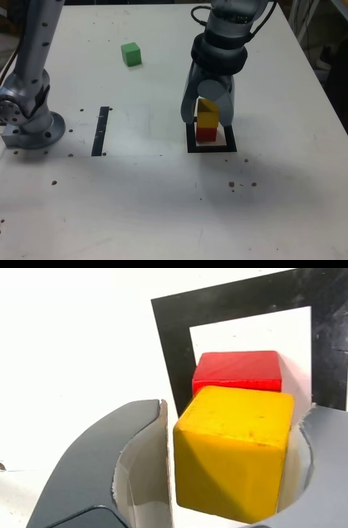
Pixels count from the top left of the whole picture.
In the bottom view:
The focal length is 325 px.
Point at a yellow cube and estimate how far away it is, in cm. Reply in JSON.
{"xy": [228, 453], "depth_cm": 11.0}
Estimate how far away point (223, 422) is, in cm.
11.7
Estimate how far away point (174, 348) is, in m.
0.184
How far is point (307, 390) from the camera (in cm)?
18.0
